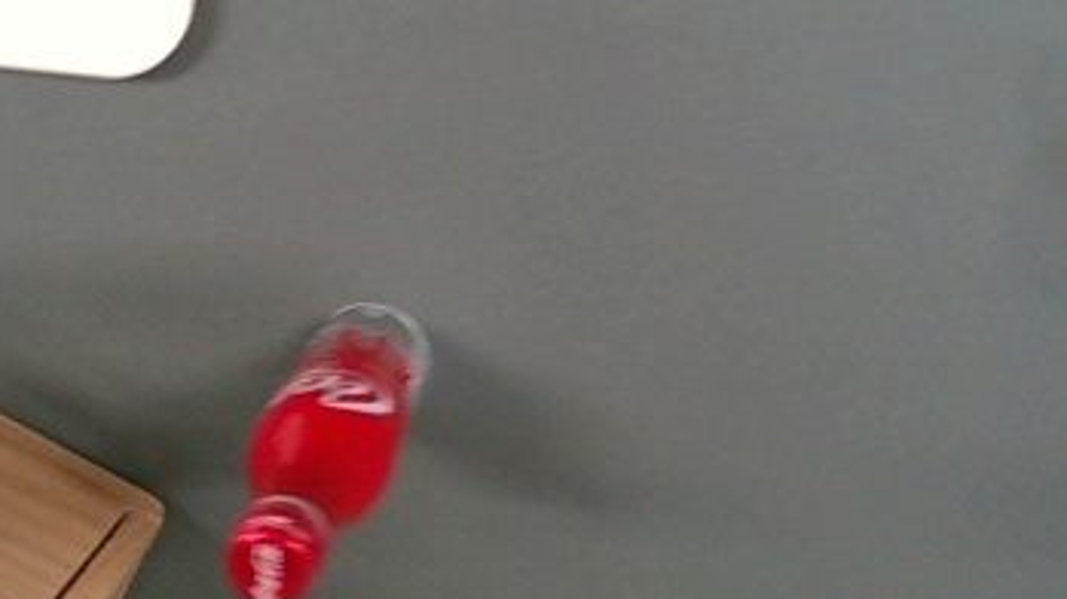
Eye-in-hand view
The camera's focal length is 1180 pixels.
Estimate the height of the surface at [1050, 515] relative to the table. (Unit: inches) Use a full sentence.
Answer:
Relative to the table, the height of the surface at [1050, 515] is 0.0 inches.
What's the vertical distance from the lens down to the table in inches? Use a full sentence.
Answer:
The lens's height over the table is 19.6 inches.
